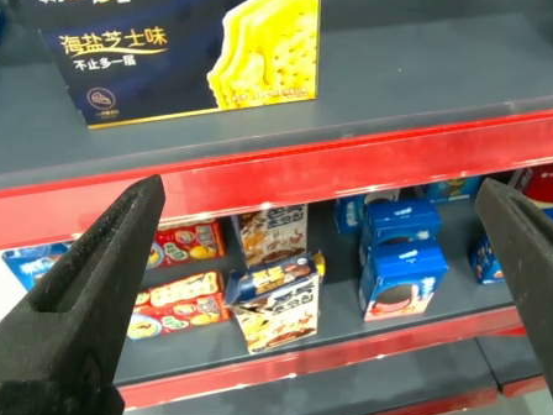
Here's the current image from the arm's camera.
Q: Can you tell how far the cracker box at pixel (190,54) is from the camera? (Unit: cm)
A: around 25.3 cm
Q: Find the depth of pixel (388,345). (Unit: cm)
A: around 59.2 cm
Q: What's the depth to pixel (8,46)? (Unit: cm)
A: around 34.1 cm
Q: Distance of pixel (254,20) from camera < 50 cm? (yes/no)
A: yes
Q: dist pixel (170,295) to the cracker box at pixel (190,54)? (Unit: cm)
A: around 37.8 cm
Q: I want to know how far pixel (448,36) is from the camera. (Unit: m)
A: around 0.338 m
